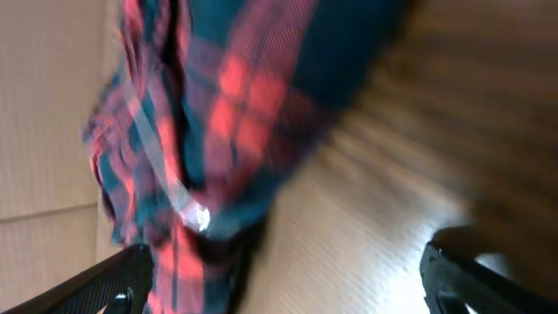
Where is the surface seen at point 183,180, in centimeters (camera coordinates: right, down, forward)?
(-4.3, 1.0, 12.4)

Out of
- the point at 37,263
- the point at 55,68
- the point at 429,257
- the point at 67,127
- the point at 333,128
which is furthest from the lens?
the point at 37,263

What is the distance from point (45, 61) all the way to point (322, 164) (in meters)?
0.340

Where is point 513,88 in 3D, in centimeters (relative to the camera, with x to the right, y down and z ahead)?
(6.5, -1.9, 7.8)

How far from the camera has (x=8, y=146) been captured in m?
0.312

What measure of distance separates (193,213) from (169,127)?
4.0cm

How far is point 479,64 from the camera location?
8.3 centimetres

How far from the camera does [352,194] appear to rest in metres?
0.116

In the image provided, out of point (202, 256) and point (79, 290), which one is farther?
point (202, 256)

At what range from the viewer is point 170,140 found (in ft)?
0.414

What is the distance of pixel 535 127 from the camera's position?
75 millimetres

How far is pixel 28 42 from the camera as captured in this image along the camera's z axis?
28.6 cm

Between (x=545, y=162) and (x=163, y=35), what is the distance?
0.508 ft

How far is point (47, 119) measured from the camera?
325 millimetres

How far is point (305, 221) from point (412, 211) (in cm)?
5.1

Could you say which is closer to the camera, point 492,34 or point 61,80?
point 492,34

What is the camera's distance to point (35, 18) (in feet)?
0.926

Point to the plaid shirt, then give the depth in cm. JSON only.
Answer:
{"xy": [209, 113], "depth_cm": 10.9}
